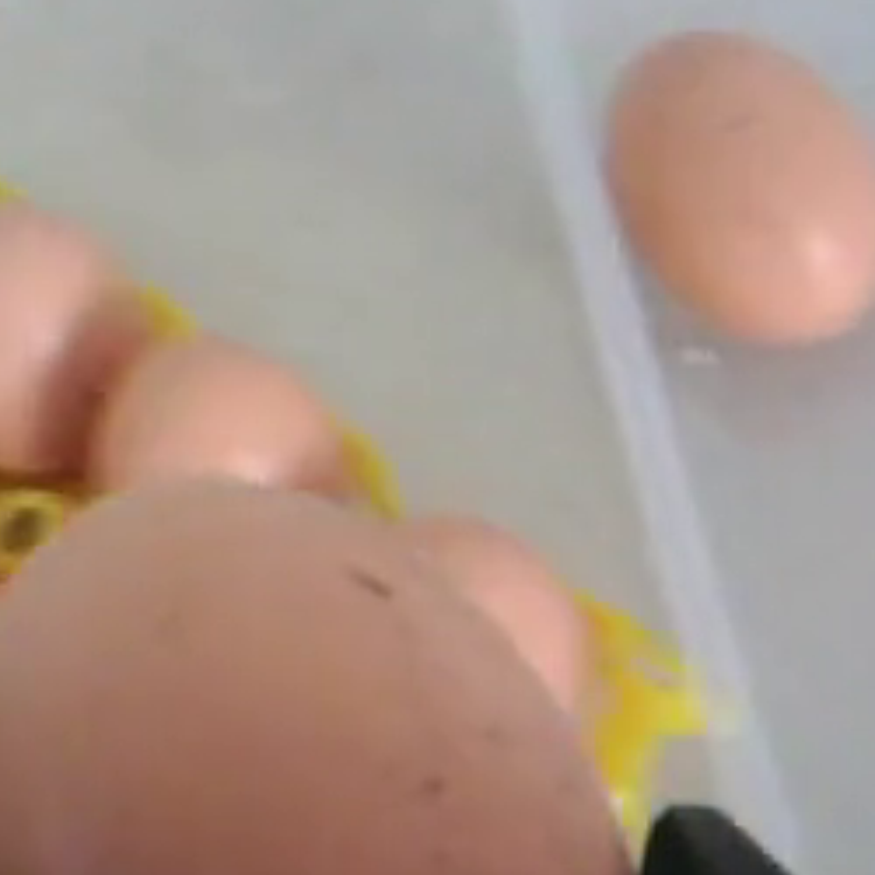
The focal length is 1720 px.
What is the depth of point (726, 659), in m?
0.302
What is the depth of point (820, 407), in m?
0.318
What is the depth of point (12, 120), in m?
0.407
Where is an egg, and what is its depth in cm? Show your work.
Location: (747, 176)
Opposite edges: (750, 40), (750, 341)
Size in the image = 341 - 40 = 301 px
Real size: about 5.5 cm
Depth = focal length * real size / size in the image = 1720 * 5.5 / 301 = 31.4 cm
